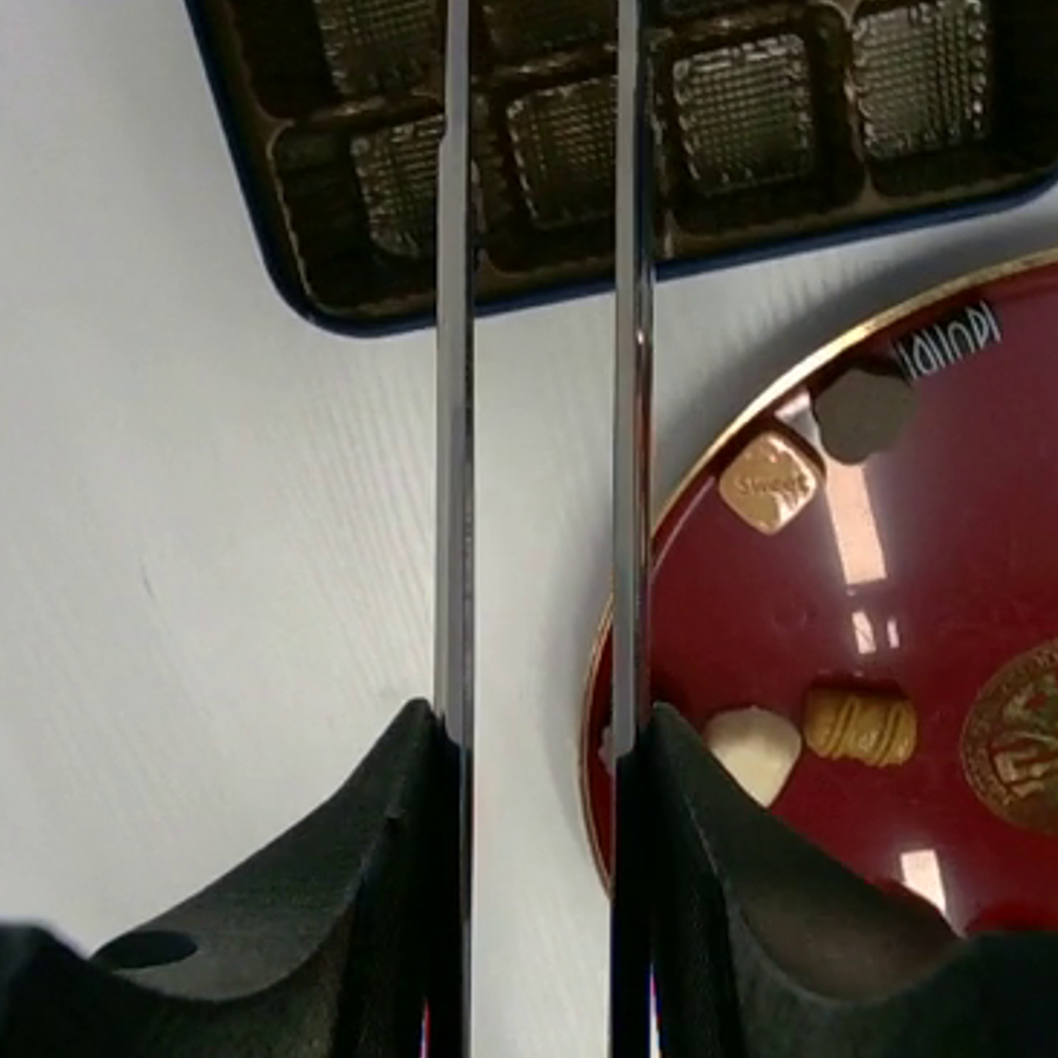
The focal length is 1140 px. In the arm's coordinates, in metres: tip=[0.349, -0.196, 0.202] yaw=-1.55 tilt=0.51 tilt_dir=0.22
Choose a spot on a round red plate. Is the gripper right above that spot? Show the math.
Round red plate: at (1056, 539)
Going straight down, the gripper lands at: (620, 413)
Gap right in the image ≈ 0.123 m
Gap up in the image ≈ -0.032 m
Image right, in the arm's axes = (cos(yaw), sin(yaw)) = (cos(-1.55), sin(-1.55)) = (0.021, -1.000)
Image up, in the arm's axes = (-sin(yaw), cos(yaw)) = (1.000, 0.021)
Move = gap right * image right + gap up * image up = 0.123 * (0.021, -1.000) + (-0.032) * (1.000, 0.021) = (-0.029, -0.124) m
Goal = tip + move = (0.349, -0.196) + (-0.029, -0.124) = (0.320, -0.320) m
Length of the move = sqrt((-0.029)^2 + (-0.124)^2) = 0.127 m
Lined up (within 0.02 m)? 0.127 >= 0.02, so no
